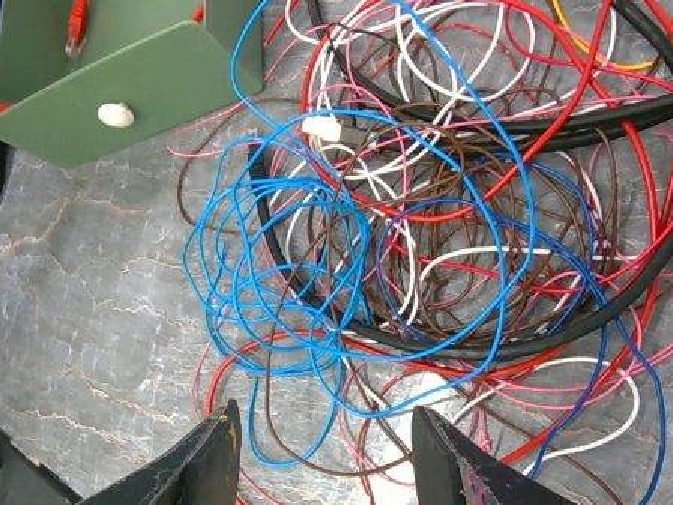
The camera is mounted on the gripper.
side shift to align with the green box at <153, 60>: Left 4in
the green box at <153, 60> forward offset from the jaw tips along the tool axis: 10in
